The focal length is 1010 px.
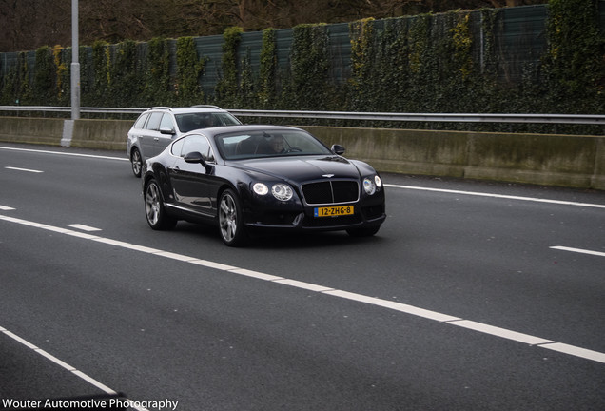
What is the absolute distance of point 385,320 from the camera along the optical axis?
24.6ft

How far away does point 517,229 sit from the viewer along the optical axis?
41.3 feet

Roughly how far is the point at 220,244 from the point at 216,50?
27937 mm

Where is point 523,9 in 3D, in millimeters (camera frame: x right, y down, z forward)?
(5919, -5231, 27094)

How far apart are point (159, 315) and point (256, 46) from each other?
29914mm

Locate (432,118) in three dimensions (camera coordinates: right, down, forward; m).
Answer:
(3.27, -2.19, 25.52)

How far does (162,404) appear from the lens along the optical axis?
215 inches

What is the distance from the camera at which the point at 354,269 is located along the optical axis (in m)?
9.74

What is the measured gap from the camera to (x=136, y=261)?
10.7 meters

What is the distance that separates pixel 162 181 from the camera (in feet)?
44.0

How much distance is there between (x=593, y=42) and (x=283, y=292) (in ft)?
62.0

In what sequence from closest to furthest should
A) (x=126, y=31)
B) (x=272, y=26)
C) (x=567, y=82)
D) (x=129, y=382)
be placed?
(x=129, y=382) → (x=567, y=82) → (x=272, y=26) → (x=126, y=31)

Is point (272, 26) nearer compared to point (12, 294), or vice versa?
point (12, 294)

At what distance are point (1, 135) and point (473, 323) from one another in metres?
36.1

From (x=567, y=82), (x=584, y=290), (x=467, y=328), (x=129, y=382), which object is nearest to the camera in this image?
(x=129, y=382)

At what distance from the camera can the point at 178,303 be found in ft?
27.3

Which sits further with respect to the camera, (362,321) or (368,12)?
(368,12)

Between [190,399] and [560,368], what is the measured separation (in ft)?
7.19

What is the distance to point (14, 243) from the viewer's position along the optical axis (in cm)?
1225

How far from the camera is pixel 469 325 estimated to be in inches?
283

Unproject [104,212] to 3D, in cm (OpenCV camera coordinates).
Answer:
(-301, 11, 1538)

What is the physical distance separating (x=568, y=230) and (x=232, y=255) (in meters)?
4.28

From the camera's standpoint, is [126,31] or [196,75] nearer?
[196,75]
